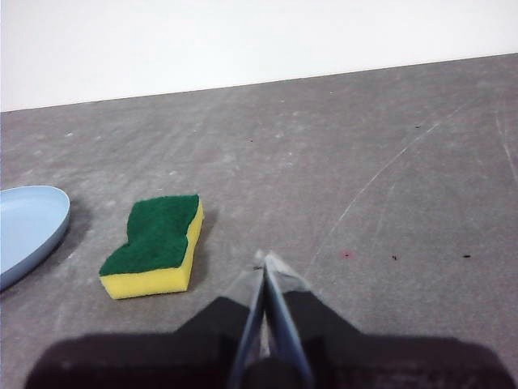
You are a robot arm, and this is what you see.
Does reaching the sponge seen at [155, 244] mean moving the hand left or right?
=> left
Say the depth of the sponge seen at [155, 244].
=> 30.6 cm
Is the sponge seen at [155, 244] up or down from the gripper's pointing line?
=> down
